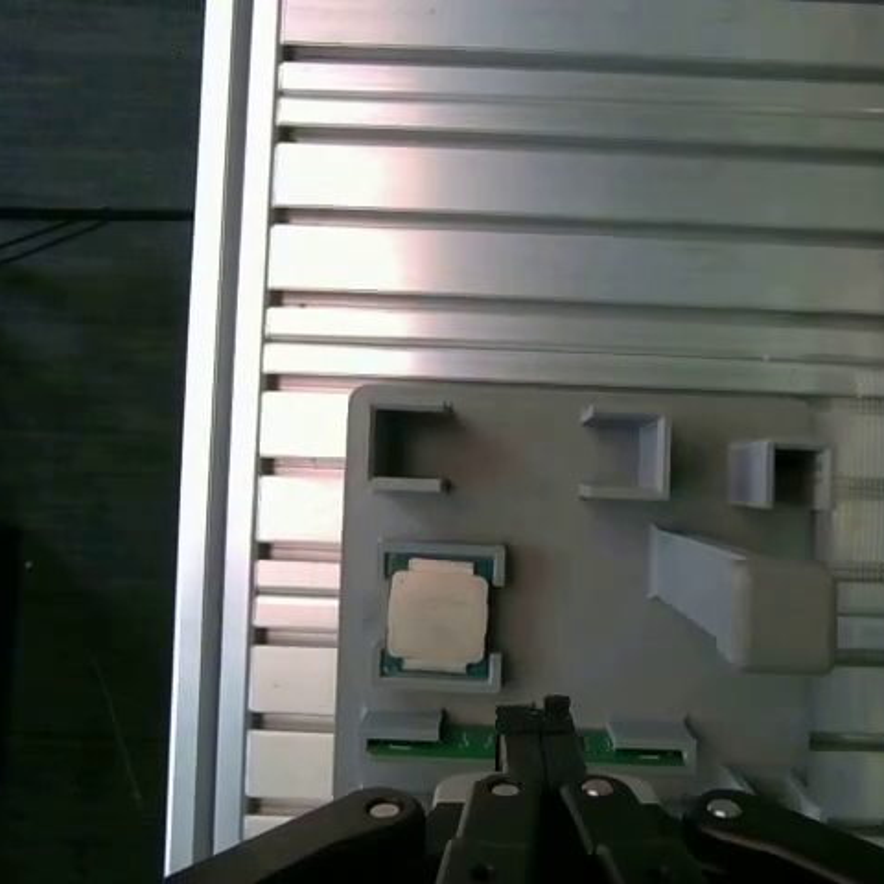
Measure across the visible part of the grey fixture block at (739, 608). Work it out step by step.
Physical span ~ 3.0 cm
Opposite edges: (728, 659), (751, 553)
Apparent span = sqrt((751 - 728)**2 + (659 - 553)**2) = 108 px
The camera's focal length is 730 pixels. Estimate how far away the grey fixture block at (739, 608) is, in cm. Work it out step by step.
Distance = focal length * physical span / apparent span = 730 * 3.0 / 108 = 20.3 cm
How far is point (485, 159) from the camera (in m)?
0.35
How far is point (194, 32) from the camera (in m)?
1.23
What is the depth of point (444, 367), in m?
0.35
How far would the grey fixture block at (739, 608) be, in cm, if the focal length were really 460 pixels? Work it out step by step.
Distance = focal length * physical span / apparent span = 460 * 3.0 / 108 = 12.8 cm
